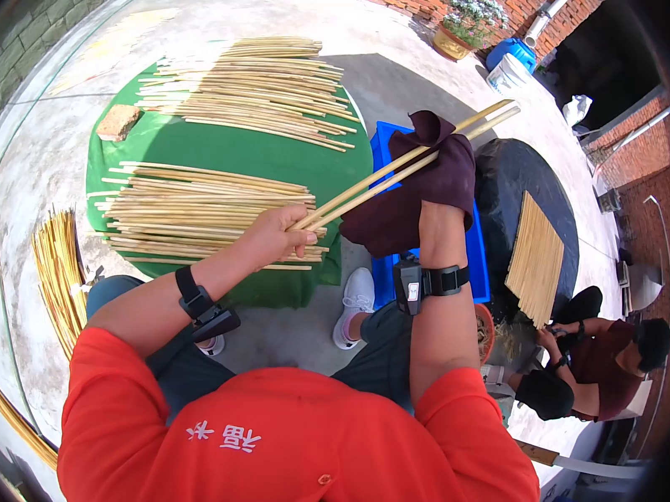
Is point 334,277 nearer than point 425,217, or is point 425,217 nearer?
point 425,217

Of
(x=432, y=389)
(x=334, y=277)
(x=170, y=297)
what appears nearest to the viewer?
(x=170, y=297)

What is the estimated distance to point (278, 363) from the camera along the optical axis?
2.333 feet

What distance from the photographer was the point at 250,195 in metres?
0.566

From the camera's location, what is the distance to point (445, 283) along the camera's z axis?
299 mm

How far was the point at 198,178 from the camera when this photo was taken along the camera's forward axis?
537 millimetres

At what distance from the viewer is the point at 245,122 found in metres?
0.611

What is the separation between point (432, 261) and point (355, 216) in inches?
9.03

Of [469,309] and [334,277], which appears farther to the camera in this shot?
[334,277]

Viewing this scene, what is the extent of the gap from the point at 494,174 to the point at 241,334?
1092 mm

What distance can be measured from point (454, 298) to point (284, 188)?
1.524 feet

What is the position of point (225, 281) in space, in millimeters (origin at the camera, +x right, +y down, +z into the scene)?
(-128, 36, 283)

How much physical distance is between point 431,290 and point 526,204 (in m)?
0.911

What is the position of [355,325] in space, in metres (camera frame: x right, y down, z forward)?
(0.058, 0.211, 0.704)

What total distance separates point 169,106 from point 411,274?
2.542ft

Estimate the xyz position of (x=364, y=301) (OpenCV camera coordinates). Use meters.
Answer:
(0.087, 0.150, 0.751)

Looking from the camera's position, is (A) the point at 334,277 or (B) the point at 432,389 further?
(A) the point at 334,277

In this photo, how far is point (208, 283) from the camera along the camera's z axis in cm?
27.3

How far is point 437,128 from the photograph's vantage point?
265 mm

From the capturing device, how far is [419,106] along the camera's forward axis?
1.143m

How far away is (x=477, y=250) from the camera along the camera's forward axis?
0.849 metres

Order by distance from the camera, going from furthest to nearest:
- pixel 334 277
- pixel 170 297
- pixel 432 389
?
pixel 334 277 > pixel 432 389 > pixel 170 297

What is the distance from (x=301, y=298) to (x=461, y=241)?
0.524 meters
